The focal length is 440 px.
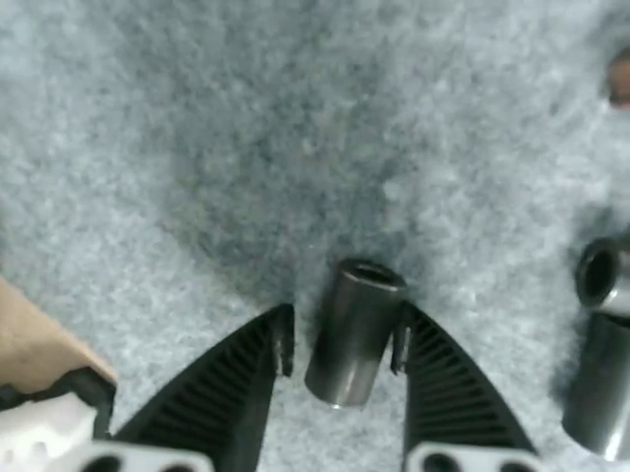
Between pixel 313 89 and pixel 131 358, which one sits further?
pixel 131 358

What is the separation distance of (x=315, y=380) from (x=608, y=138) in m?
0.092

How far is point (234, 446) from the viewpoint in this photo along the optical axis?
81 millimetres

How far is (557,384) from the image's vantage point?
12.0cm

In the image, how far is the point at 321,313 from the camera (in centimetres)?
12.1

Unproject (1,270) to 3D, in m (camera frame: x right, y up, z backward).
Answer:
(-0.093, -0.010, -0.126)

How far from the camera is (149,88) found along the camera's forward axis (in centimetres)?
10.9

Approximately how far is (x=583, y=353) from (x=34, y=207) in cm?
15.0

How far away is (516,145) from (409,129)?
2.5 centimetres

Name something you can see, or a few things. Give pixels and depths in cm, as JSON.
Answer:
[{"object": "dark metal sleeve", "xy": [354, 328], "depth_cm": 10.8}]

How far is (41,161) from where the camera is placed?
11.7 centimetres

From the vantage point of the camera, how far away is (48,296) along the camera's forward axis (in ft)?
0.417

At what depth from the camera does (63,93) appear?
0.112 metres

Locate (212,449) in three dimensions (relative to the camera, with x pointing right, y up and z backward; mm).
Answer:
(-20, -38, -79)

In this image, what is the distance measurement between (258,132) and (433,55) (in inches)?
1.76

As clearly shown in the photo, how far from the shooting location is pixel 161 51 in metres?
0.107

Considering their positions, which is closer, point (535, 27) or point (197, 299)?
point (535, 27)
